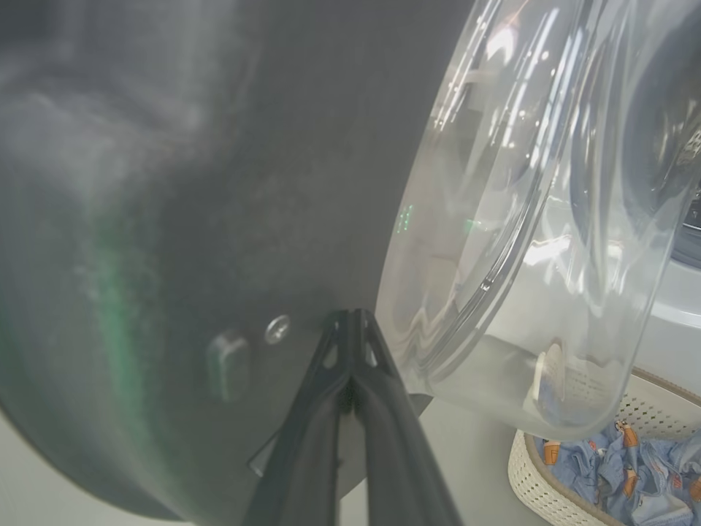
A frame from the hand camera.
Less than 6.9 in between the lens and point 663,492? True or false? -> false
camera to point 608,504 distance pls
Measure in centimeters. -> Seen from the camera, point 608,504 lies at a depth of 44.4 cm.
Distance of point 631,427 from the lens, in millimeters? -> The depth of point 631,427 is 481 mm.
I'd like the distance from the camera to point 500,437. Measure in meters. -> Seen from the camera, point 500,437 lies at a depth of 0.556 m.
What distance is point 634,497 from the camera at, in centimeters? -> Relative to the camera, point 634,497 sits at a depth of 43.1 cm.
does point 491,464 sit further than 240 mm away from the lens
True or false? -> true
